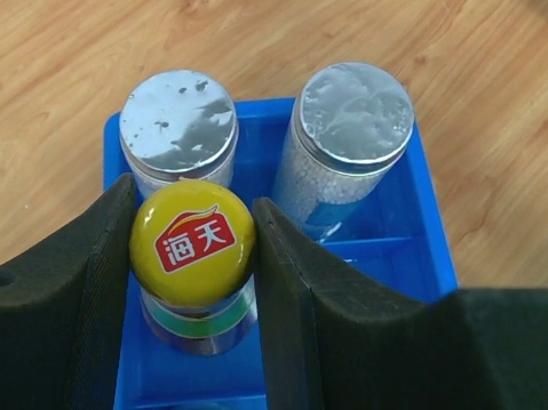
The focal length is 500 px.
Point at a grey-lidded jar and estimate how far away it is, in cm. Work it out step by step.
Pixel: (350, 123)
Endpoints: (292, 109), (379, 180)
Size in the image = sqrt((379 - 292)^2 + (180 - 109)^2) = 112 px
Real size ≈ 5.5 cm
Distance = focal length * real size / size in the image = 500 * 5.5 / 112 = 24.6 cm
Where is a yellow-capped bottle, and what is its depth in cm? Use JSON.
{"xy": [192, 233], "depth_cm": 11.7}
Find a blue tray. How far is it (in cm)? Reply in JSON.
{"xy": [391, 241], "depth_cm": 30.1}
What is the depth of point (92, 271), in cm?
8.7
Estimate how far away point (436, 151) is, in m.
0.398
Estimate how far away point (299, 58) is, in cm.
43.4
